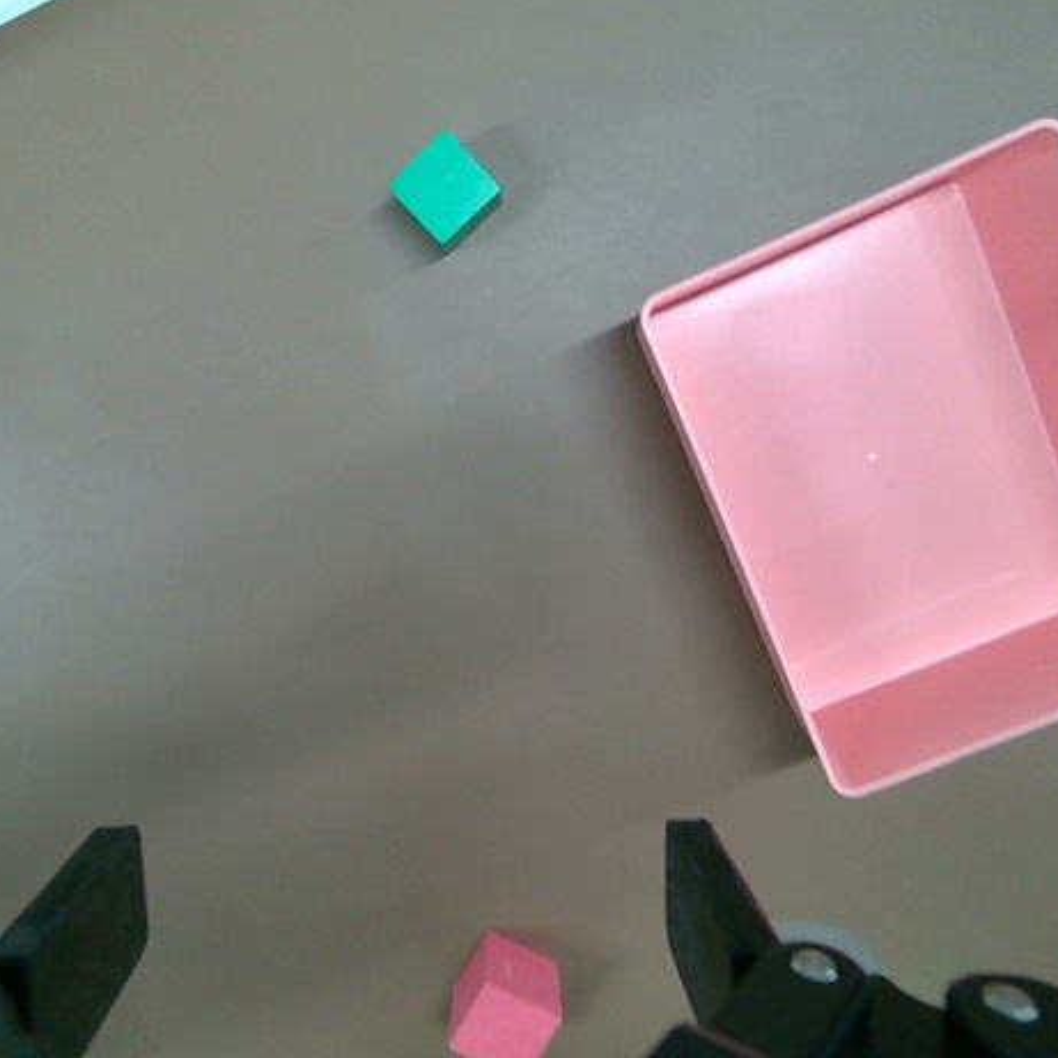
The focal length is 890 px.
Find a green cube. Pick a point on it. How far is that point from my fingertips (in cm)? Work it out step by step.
Where the fingertips would meet: at (406, 834), depth: about 16.4 cm
Green cube: at (441, 187), depth: about 53.0 cm
Ahead = object depth - fingertip depth = 53.0 - 16.4 = 36.6 cm
Right of the fingertips: about -0.3 cm
Down from the fingertips: about -25.4 cm
Distance = sqrt(ahead^2 + right^2 + down^2) = sqrt(36.6^2 + (-0.3)^2 + (-25.4)^2) = 44.6 cm
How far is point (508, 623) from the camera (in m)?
0.623
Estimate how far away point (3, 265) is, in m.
0.594
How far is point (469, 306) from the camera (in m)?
0.586
